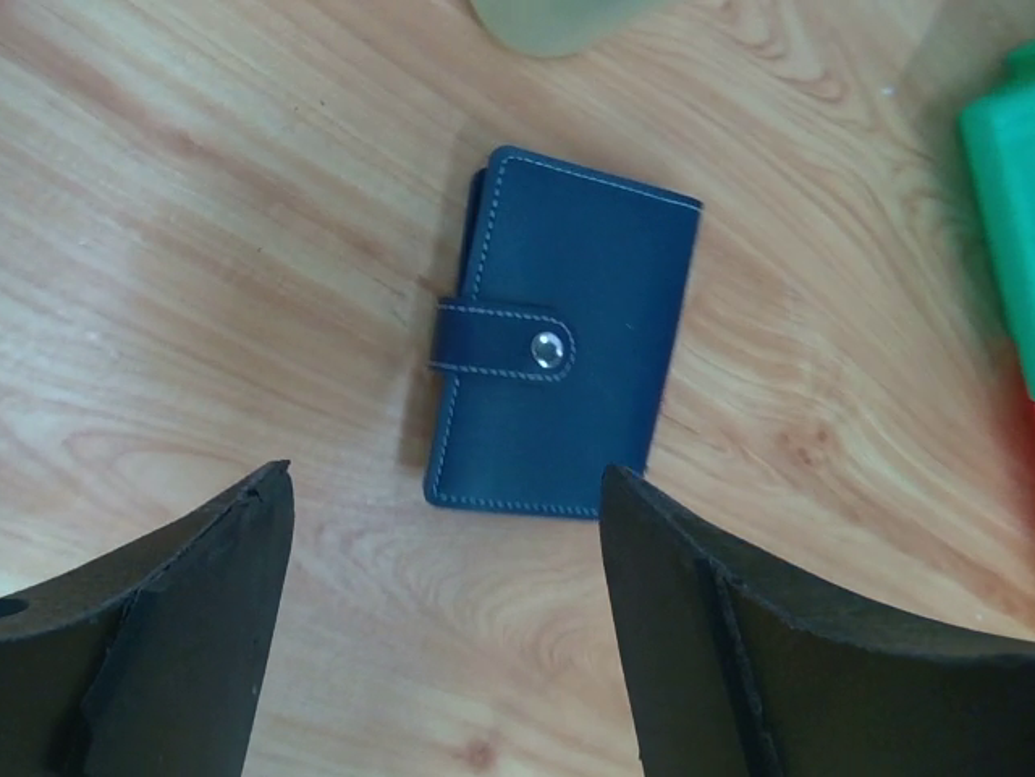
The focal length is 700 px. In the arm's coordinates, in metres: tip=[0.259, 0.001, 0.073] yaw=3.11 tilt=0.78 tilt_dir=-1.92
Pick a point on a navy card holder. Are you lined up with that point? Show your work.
Navy card holder: pixel (555, 332)
Going straight down, the gripper lands at: (377, 419)
Error right in the picture: about 0.046 m
Error up in the picture: about 0.027 m
Picture right, in the arm's axes = (cos(yaw), sin(yaw)) = (cos(3.11), sin(3.11)) = (-1.000, 0.032)
Picture up, in the arm's axes = (-sin(yaw), cos(yaw)) = (-0.032, -1.000)
Move = error right * picture right + error up * picture up = 0.046 * (-1.000, 0.032) + 0.027 * (-0.032, -1.000) = (-0.047, -0.026) m
Target = tip + move = (0.259, 0.001) + (-0.047, -0.026) = (0.212, -0.025) m
Length of the move = sqrt((-0.047)^2 + (-0.026)^2) = 0.054 m
Lined up (within 0.02 m)? 0.054 >= 0.02, so no
